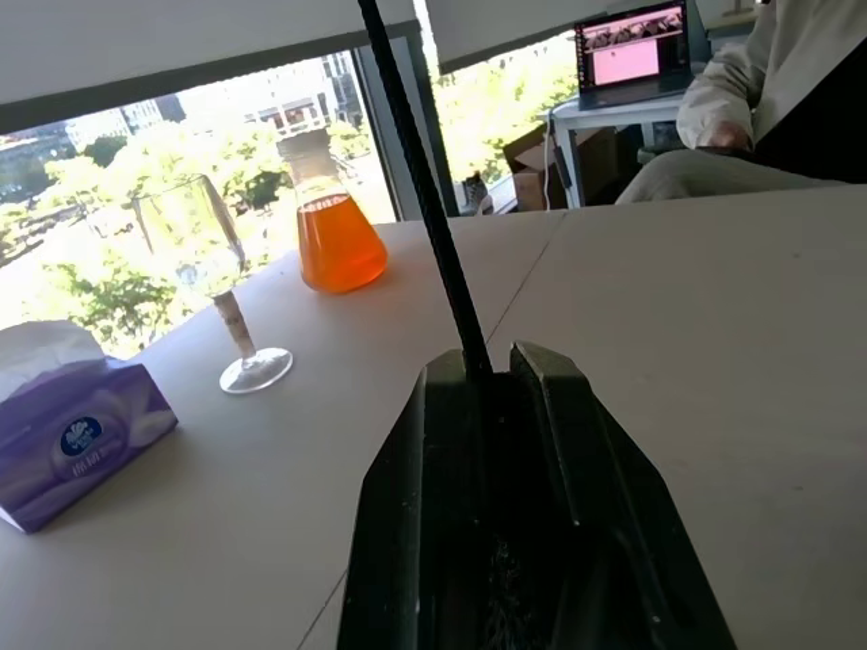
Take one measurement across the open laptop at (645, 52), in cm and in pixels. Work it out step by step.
Real span ~ 27.0 cm
Edge pixels: (579, 64), (688, 45)
Span in pixels = sqrt((688 - 579)**2 + (64 - 45)**2) = 111 px
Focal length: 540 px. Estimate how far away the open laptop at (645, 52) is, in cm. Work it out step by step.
Depth = focal length * real span / span in pixels = 540 * 27.0 / 111 = 131.4 cm
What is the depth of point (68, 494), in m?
0.348
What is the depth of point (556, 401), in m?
0.071
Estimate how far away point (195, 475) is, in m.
0.358
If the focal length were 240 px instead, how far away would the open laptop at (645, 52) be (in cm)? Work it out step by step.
Depth = focal length * real span / span in pixels = 240 * 27.0 / 111 = 58.4 cm
